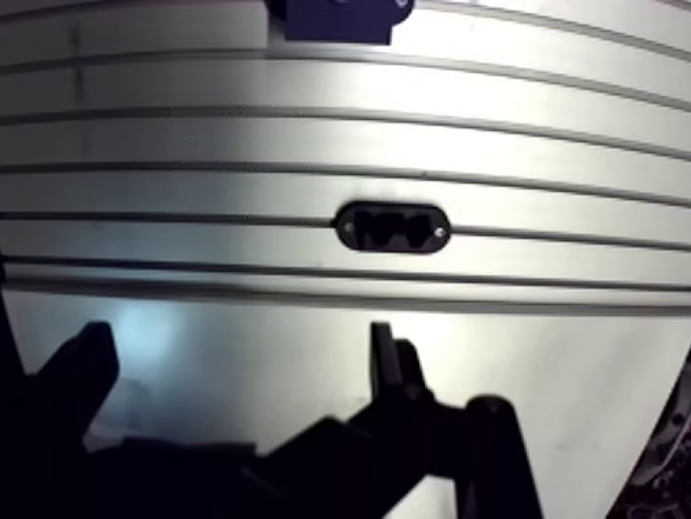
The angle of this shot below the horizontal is 67°.
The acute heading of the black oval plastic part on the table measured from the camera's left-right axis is 1°.
